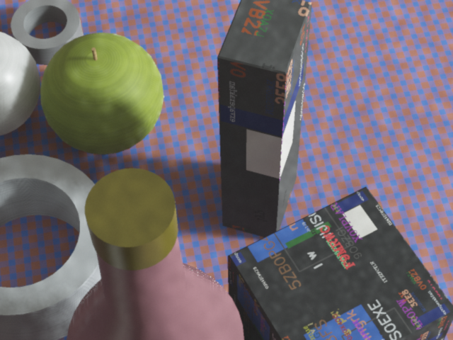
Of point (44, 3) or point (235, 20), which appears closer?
point (235, 20)

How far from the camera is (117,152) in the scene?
2.242 ft

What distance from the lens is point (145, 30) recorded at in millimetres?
760

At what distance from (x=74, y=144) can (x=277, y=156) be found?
0.159 meters

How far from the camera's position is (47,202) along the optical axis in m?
0.660

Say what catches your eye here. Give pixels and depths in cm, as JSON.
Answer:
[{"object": "box", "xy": [261, 110], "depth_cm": 54.4}]

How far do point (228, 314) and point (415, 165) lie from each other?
0.308 meters

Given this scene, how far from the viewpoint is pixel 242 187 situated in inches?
24.39

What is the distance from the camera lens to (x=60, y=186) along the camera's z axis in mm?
633

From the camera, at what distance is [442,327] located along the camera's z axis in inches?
17.61

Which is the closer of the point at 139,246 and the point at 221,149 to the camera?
the point at 139,246

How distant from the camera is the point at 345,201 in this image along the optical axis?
1.530ft

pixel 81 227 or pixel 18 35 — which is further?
pixel 18 35

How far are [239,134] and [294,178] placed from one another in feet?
0.376

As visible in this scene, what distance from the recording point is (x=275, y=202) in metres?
0.622

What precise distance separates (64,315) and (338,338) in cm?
23.1

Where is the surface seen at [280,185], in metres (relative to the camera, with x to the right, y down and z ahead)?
(0.033, 0.009, 0.610)

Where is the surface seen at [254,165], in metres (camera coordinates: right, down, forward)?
(0.016, -0.003, 0.594)
